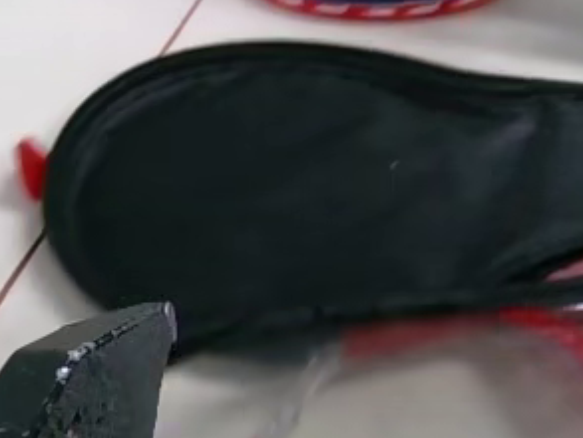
Query: From where this photo was taken, how far away is the spot at pixel column 379, row 329?
Result: 26.1 cm
Query: How much greater is the camera distance to the spot at pixel column 339, row 52 than to the spot at pixel column 263, row 415?
Result: 13.1 cm
Query: Estimate depth: the spot at pixel column 402, row 335.
Result: 26.3 cm
Query: need distance the spot at pixel column 379, row 329 to the spot at pixel column 339, row 52
Result: 16.0 cm
Query: Would you say the spot at pixel column 40, row 393 lies more than 3.5 cm from where the camera is?
Result: yep
